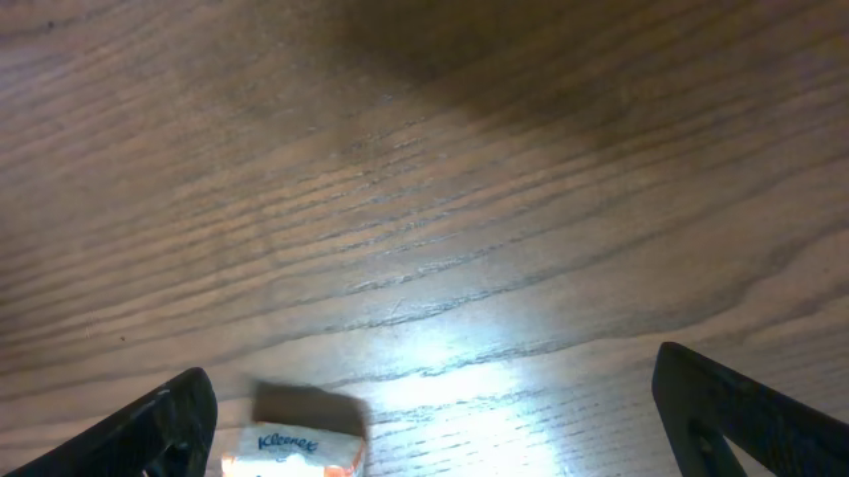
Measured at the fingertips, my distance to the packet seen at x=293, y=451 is 0.115 m.
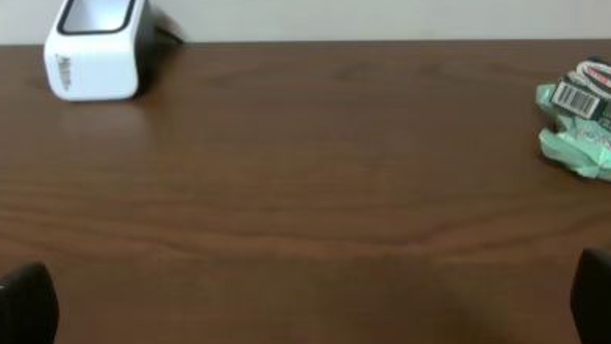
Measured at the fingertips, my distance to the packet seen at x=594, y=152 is 0.346 m.
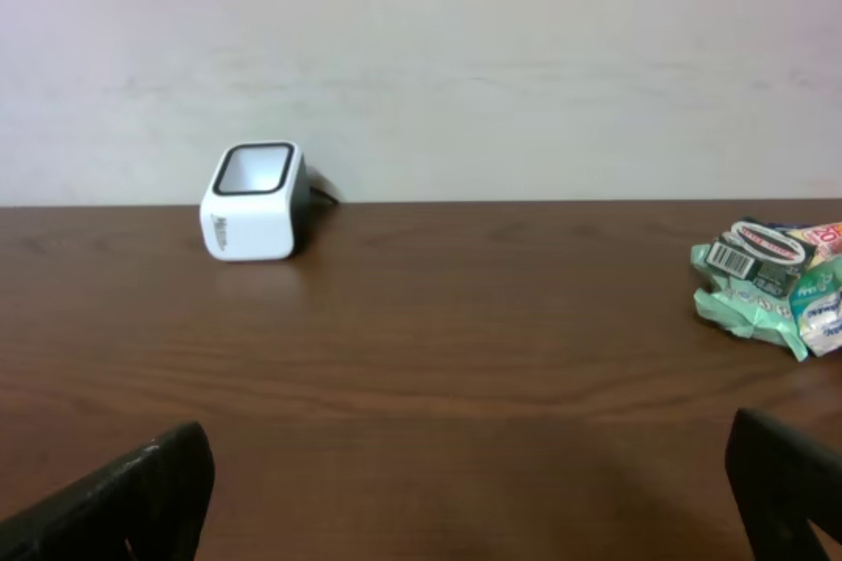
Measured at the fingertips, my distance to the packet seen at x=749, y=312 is 0.346 m.
